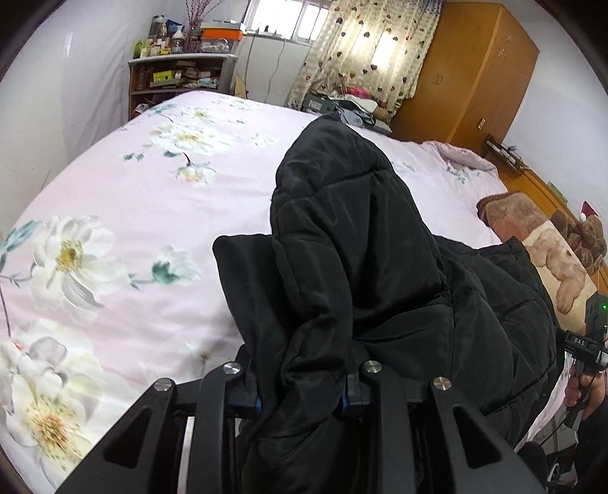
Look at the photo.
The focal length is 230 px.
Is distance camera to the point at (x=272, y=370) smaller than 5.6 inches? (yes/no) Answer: yes
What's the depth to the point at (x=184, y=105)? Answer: approximately 22.8 inches
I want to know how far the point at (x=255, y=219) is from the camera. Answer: approximately 14.1 inches
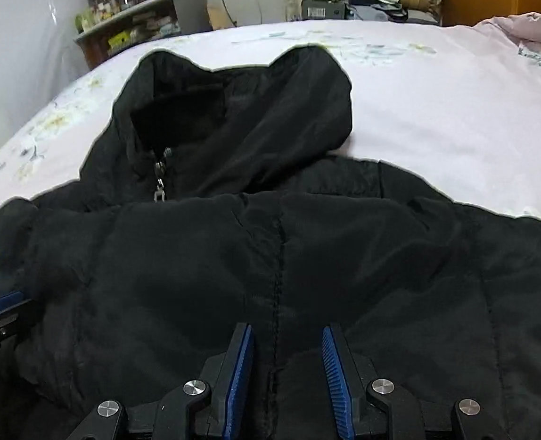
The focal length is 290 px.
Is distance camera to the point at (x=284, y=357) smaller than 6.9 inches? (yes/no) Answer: yes
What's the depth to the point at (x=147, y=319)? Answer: approximately 4.6 inches
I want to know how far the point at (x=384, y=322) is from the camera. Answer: approximately 4.5 inches
